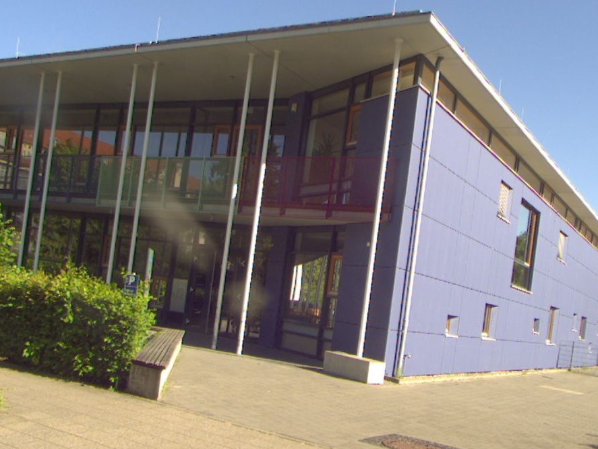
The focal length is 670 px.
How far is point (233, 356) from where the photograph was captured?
14810 mm

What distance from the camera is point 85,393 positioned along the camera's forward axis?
7.92m

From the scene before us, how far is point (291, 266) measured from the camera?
17.8 m

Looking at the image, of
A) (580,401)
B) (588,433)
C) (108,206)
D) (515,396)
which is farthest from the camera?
(108,206)

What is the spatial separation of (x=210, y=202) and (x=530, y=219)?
11.8 m

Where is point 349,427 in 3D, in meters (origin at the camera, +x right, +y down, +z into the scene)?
(0.62, 2.37, 7.89)

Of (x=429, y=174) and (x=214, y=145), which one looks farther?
(x=214, y=145)

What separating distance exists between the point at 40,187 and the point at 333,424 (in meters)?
15.7

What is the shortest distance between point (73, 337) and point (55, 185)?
12.8m

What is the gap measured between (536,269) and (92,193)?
15.4 meters

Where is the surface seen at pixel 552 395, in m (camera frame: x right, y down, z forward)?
(6.36, 4.10, 16.09)

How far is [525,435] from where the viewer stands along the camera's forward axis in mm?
9076

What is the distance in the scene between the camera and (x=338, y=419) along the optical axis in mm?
8282

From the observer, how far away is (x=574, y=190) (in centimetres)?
2533

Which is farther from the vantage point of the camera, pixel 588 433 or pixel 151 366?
pixel 588 433

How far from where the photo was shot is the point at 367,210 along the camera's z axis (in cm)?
1468

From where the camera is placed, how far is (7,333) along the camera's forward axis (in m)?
9.54

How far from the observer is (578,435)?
9862 millimetres

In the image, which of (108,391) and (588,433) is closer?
(108,391)

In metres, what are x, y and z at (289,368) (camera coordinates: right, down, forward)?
(-0.19, 2.88, 13.61)

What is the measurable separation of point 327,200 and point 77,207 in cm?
899

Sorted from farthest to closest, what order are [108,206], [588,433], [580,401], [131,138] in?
[131,138], [108,206], [580,401], [588,433]

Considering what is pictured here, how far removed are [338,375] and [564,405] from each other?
5202 mm
